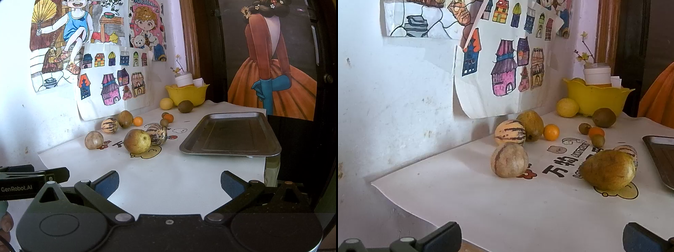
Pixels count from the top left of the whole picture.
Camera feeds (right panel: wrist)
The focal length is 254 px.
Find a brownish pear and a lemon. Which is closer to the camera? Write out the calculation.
Brownish pear: pixel (607, 169), depth ≈ 29.7 cm
Lemon: pixel (568, 107), depth ≈ 68.3 cm
Compare the depths: 29.7 < 68.3
Closer: brownish pear
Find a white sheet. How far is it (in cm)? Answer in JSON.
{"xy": [540, 209], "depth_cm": 26.6}
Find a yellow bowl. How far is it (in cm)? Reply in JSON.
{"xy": [596, 98], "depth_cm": 67.5}
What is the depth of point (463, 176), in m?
0.309
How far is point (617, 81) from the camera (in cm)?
74.3
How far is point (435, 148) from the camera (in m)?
0.364
